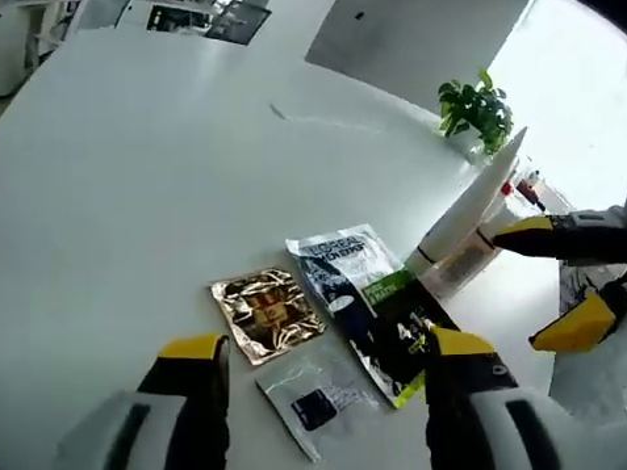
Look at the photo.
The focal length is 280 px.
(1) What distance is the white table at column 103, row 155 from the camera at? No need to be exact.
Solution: 20 cm
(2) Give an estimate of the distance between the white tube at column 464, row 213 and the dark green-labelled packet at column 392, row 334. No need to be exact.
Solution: 12 cm
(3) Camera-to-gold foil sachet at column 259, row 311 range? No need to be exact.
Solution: 18 cm
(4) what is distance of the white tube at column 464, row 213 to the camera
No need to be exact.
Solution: 21 cm
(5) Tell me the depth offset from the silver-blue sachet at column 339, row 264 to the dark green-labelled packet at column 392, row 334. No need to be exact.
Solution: -3 cm
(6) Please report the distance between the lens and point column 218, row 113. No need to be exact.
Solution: 35 cm
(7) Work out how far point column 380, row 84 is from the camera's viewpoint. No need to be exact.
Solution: 264 cm
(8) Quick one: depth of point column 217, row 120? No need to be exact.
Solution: 33 cm
